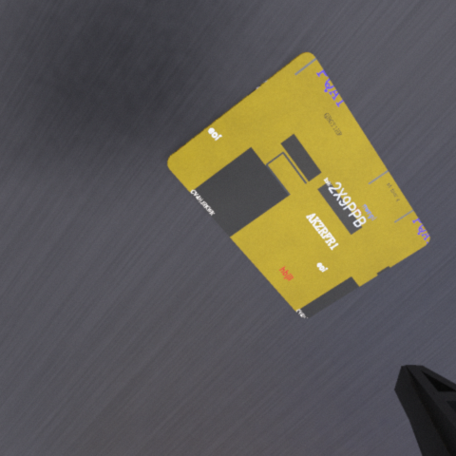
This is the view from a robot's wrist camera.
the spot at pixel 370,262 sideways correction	7.9cm to the right.
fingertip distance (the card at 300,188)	9.7cm.
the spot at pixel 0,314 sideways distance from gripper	5.5cm to the left.
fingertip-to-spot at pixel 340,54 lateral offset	5.6cm to the right.
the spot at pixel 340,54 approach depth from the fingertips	8.5cm.
